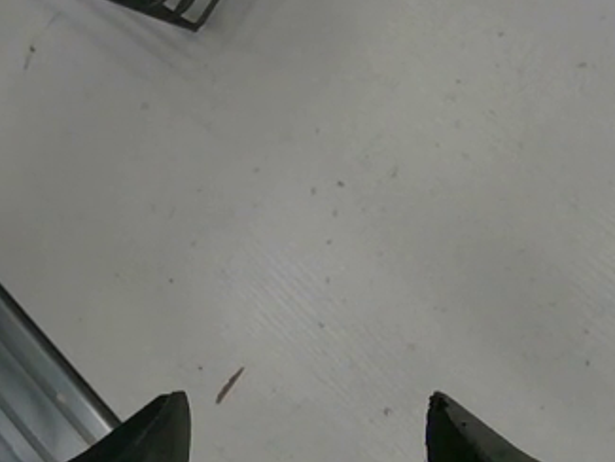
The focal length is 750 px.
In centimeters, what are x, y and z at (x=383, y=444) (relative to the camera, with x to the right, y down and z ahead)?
(3.9, 10.9, 37.4)

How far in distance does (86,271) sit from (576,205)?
281 millimetres

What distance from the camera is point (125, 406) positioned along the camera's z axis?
0.428 meters

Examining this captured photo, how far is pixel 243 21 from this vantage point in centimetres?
44.0

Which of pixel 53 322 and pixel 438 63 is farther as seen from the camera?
pixel 53 322

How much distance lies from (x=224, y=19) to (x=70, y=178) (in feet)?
0.442

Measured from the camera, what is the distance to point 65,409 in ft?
1.435

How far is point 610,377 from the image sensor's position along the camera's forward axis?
34.2 cm

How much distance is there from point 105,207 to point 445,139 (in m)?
0.207

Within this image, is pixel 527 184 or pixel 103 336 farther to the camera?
pixel 103 336

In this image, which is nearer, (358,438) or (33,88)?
(358,438)

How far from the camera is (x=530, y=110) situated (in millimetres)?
375

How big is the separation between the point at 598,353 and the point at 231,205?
0.209 metres

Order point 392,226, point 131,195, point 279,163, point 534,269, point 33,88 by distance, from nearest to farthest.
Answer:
point 534,269 < point 392,226 < point 279,163 < point 131,195 < point 33,88

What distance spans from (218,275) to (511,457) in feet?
1.065

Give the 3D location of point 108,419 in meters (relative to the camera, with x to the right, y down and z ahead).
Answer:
(-0.117, 0.110, 0.429)

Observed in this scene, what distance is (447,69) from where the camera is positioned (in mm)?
393

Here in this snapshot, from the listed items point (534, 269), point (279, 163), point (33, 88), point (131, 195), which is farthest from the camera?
point (33, 88)

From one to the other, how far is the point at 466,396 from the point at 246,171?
6.78 inches

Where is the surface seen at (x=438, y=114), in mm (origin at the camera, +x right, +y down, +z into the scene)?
(67, -60, 391)

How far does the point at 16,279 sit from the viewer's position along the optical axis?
468mm

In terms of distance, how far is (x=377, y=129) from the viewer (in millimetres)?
401

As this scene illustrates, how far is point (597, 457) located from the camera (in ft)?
1.110
